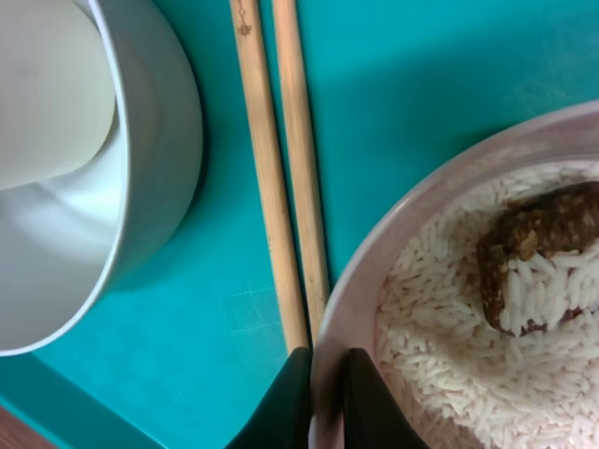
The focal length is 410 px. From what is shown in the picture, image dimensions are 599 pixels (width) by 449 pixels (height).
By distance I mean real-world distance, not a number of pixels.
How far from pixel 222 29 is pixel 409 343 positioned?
4.08 inches

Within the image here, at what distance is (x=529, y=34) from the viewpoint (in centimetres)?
9.5

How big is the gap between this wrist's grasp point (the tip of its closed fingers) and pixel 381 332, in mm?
18

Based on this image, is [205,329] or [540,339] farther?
[205,329]

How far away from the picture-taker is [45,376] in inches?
6.98

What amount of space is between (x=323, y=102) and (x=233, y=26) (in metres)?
0.03

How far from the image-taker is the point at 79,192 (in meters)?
0.15

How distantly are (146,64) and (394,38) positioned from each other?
63 millimetres

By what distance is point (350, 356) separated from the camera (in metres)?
0.09

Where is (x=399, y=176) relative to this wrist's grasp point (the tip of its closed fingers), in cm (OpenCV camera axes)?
(2.2, -4.8, 1.8)

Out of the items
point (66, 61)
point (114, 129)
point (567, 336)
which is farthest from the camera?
point (114, 129)

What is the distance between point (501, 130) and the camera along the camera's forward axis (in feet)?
0.33

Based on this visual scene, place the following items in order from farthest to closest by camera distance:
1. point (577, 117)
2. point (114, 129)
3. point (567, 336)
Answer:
point (114, 129), point (567, 336), point (577, 117)

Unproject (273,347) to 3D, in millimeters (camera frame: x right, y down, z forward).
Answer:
(-8, 42, 139)

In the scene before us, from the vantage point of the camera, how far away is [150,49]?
9.9 cm

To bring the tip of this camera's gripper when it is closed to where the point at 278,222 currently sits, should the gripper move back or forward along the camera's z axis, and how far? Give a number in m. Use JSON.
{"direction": "forward", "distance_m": 0.026}

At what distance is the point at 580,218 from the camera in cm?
8.0

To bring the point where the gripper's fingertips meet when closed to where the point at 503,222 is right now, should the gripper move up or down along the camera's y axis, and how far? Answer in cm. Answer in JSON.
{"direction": "up", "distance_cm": 3.5}

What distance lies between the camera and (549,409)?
94 mm

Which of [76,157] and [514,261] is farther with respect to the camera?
[76,157]

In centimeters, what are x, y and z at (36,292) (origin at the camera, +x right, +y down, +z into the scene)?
(-8.1, 2.1, 13.0)

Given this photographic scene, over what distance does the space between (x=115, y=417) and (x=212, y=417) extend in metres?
0.05

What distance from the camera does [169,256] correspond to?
0.481ft

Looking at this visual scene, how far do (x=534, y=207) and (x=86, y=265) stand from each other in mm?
138

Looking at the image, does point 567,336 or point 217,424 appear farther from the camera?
point 217,424

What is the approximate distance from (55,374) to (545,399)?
0.18 metres

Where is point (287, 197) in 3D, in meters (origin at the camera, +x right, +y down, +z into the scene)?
(-0.003, -0.008, 0.123)
